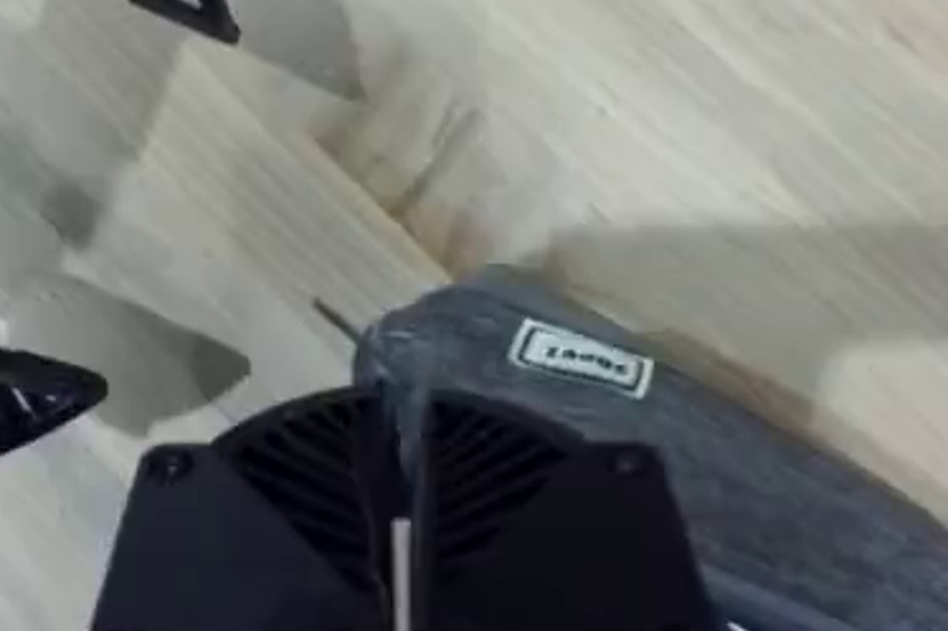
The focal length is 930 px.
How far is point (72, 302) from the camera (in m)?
0.342
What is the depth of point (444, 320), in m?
0.253
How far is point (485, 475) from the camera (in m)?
0.149
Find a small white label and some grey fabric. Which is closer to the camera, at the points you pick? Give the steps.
Small white label: pixel (551, 348), depth: about 24.9 cm
Grey fabric: pixel (804, 558), depth: about 21.2 cm
Depths: 21.2 < 24.9
Closer to the camera: grey fabric
